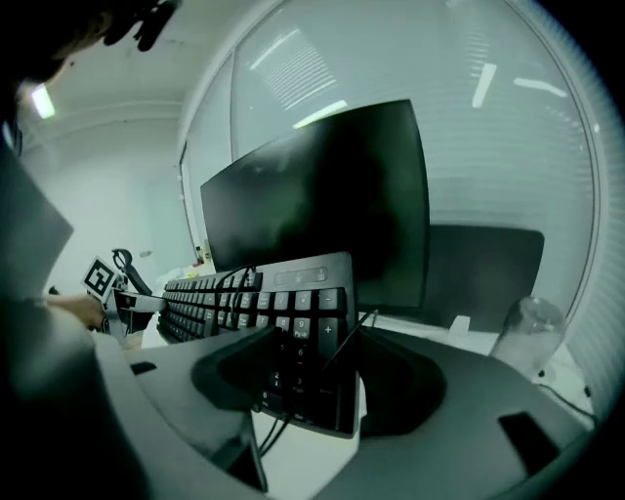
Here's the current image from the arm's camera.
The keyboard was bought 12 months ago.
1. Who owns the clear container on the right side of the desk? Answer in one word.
Unknown
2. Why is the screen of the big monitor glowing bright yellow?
It isn't; the screen is dark.
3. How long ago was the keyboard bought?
12 months ago
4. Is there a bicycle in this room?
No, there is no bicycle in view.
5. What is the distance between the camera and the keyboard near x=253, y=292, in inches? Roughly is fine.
That's 4 in.
